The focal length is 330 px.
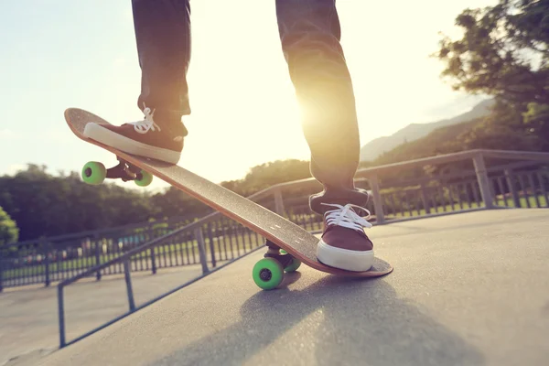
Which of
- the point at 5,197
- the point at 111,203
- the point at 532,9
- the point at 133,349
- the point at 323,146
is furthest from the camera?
the point at 111,203

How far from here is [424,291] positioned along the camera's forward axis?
2.46 ft

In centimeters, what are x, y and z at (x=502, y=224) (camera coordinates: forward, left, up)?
(197, -136, -25)

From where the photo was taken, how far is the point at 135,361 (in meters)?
0.68

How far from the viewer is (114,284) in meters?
8.12

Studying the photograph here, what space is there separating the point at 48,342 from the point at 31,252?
23.8ft

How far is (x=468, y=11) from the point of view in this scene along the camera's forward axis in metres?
13.6

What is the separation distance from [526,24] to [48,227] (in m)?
37.5

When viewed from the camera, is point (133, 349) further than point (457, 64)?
No

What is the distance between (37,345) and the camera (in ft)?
13.9

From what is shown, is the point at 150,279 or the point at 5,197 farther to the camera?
the point at 5,197

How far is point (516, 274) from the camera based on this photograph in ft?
2.42

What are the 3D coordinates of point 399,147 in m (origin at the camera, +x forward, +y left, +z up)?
(42.31, -16.01, 4.52)

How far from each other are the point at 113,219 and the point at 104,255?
3011 cm

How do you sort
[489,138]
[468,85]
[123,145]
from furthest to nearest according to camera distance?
[489,138] → [468,85] → [123,145]

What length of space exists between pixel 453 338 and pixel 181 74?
4.75 ft

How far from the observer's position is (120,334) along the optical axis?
95 centimetres

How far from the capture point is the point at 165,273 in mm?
8281

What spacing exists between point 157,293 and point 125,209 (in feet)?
117

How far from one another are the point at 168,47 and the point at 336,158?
0.93m

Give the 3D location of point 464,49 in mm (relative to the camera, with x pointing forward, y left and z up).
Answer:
(14219, -8179, 5735)

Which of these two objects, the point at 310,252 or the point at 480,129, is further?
the point at 480,129

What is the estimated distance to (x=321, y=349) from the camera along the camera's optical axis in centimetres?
55
